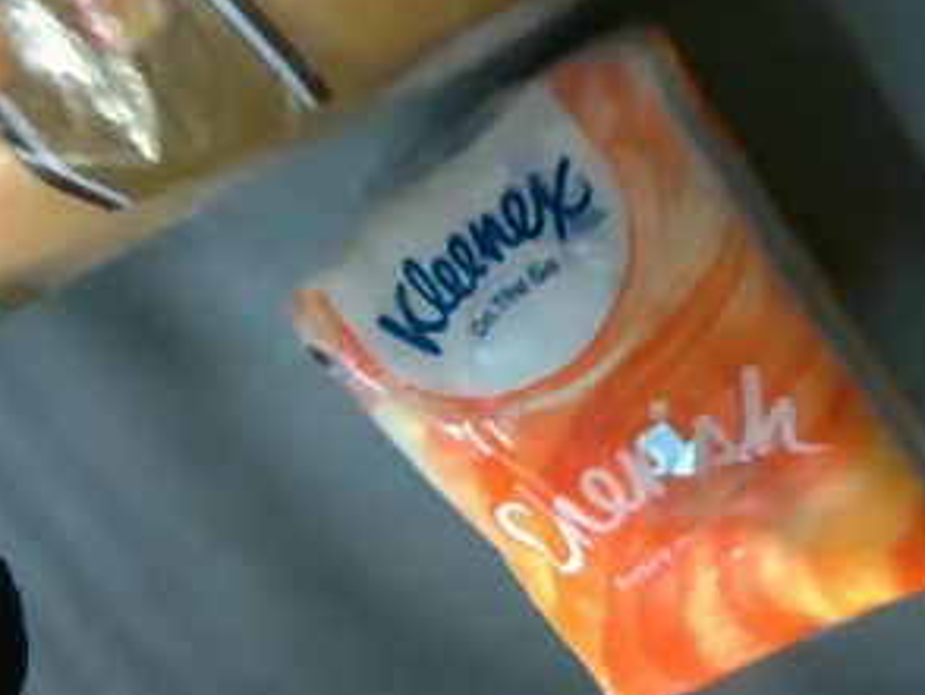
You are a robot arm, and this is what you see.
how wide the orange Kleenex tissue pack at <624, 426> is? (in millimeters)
51 millimeters

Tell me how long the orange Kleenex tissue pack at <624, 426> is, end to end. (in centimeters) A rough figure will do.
7 centimeters

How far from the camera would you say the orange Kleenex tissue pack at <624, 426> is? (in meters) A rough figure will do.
0.12 meters

